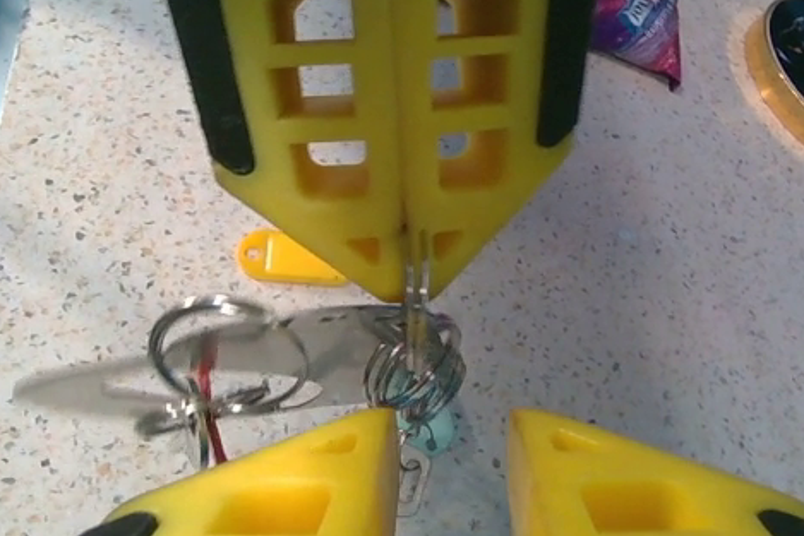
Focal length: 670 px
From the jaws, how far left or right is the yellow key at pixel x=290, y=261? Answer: Approximately 2.5 inches to the left.
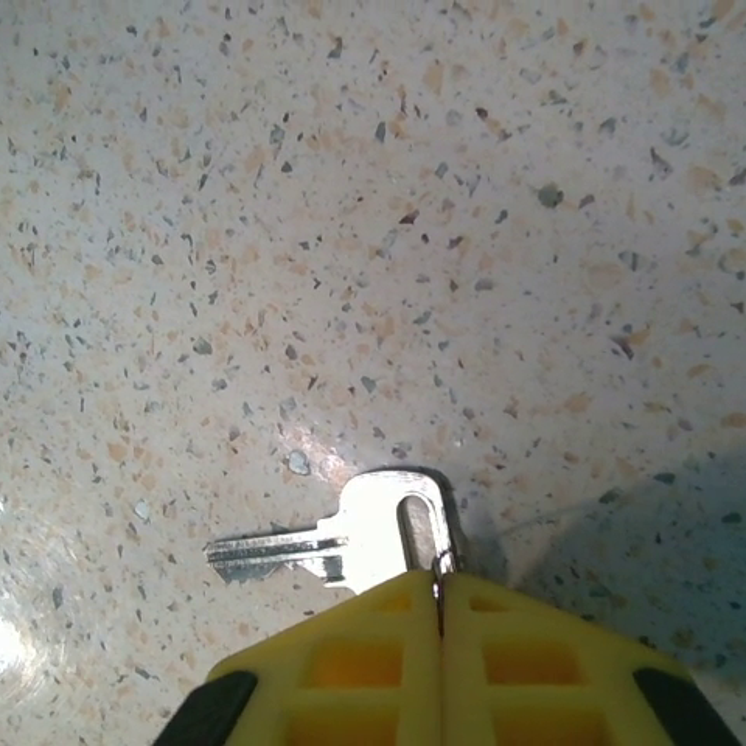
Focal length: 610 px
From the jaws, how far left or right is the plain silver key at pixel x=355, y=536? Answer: Approximately 0.6 inches to the left.
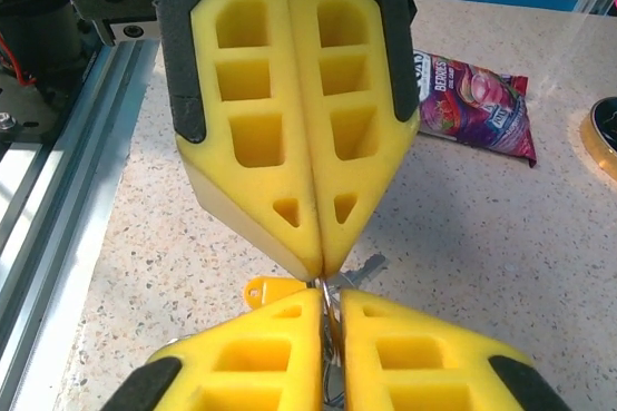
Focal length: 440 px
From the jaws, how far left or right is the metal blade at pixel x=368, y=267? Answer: Approximately 1.0 inches to the right.
